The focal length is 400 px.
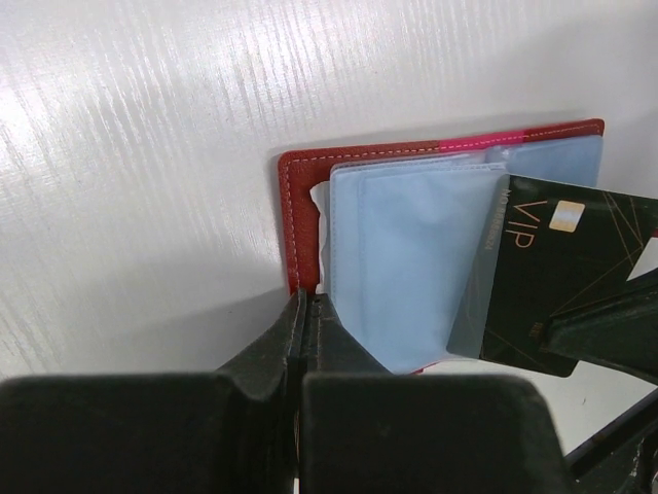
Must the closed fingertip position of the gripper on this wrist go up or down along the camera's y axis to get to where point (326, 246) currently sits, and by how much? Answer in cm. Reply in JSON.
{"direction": "up", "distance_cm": 2.1}

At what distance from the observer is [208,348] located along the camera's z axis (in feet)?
0.462

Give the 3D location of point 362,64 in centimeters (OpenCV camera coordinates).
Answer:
(1.1, -6.5, 14.0)

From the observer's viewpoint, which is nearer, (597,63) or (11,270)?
(11,270)

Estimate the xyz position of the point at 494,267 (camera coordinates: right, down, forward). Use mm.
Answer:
(64, 6, 157)

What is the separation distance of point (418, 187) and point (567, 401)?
193 mm

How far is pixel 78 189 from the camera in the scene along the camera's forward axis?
114 mm

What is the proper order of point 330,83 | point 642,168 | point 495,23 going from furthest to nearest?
1. point 642,168
2. point 495,23
3. point 330,83

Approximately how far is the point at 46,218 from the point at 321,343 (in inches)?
3.37

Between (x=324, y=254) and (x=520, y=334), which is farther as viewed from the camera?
(x=520, y=334)

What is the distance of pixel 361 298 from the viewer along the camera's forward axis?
5.95 inches

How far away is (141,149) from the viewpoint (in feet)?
0.387

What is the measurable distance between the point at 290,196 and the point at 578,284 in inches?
4.43

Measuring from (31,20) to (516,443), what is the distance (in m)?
0.136

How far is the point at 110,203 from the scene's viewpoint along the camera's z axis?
0.118m

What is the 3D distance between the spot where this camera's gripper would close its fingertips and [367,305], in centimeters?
2.0

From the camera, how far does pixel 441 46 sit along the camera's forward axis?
0.151m

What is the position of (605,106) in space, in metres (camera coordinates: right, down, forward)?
(0.135, -0.072, 0.196)

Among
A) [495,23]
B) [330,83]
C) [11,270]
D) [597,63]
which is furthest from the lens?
[597,63]

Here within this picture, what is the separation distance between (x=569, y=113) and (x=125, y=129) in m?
0.188

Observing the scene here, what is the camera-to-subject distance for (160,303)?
0.131 m

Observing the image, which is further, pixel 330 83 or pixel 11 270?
pixel 330 83

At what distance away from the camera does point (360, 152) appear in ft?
0.467

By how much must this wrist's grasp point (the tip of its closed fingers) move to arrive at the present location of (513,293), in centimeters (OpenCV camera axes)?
(7.8, -0.2, 1.0)

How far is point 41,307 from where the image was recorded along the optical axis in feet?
0.383

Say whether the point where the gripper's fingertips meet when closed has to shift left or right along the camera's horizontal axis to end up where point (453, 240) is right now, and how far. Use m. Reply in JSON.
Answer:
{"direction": "right", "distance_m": 0.053}

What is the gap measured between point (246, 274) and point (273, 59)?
7.1 centimetres
